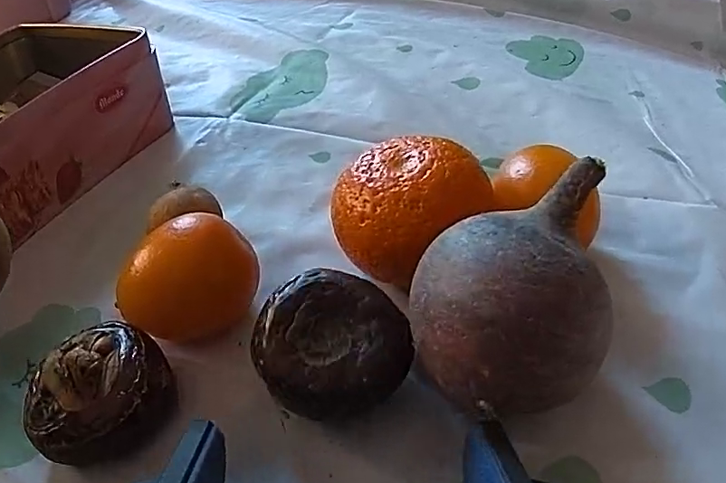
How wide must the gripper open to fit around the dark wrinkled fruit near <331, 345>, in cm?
I'd say 3.4 centimetres.
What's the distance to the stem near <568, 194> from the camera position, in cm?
Somewhere near 11.5 centimetres.
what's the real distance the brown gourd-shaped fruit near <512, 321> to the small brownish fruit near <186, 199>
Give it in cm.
approx 10.9 centimetres
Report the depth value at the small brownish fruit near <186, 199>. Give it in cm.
16.8 centimetres or so.
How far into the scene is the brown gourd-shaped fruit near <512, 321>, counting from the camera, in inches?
I'd say 4.2 inches.
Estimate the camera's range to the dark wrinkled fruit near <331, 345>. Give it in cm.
Maybe 12.1 centimetres.
